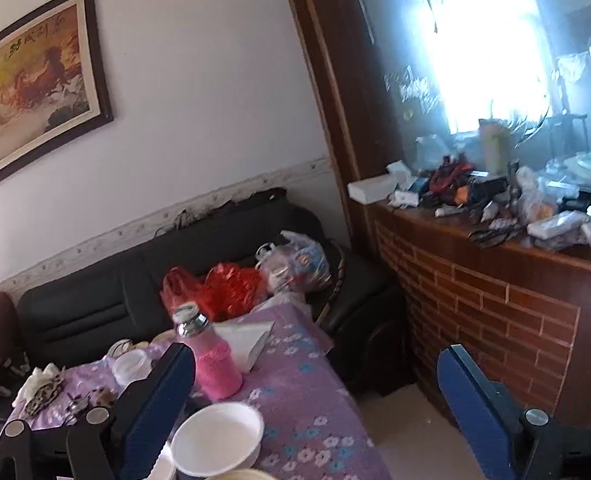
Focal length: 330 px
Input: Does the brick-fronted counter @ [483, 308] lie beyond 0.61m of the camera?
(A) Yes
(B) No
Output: A
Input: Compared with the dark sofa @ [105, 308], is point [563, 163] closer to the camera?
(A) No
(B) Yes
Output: B
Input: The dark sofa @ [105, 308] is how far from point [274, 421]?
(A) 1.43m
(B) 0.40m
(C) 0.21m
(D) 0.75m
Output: A
